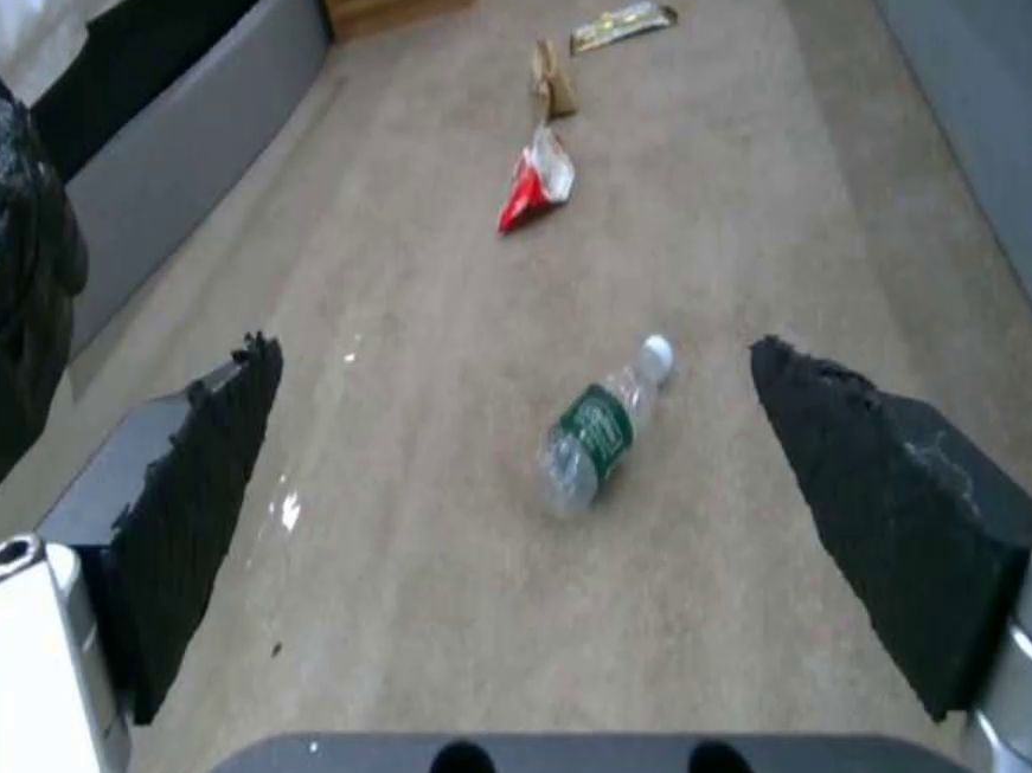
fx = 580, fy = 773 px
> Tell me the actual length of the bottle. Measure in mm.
About 177 mm.
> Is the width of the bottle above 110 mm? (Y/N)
N.
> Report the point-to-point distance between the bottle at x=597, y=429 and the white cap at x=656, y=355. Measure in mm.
About 109 mm.
